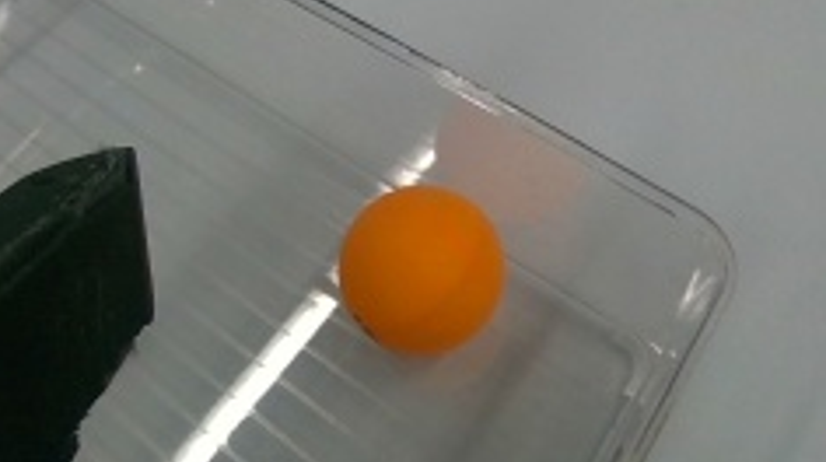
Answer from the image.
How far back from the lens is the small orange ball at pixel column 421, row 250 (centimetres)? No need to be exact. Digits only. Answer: 17
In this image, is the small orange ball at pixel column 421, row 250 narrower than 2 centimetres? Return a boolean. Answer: False
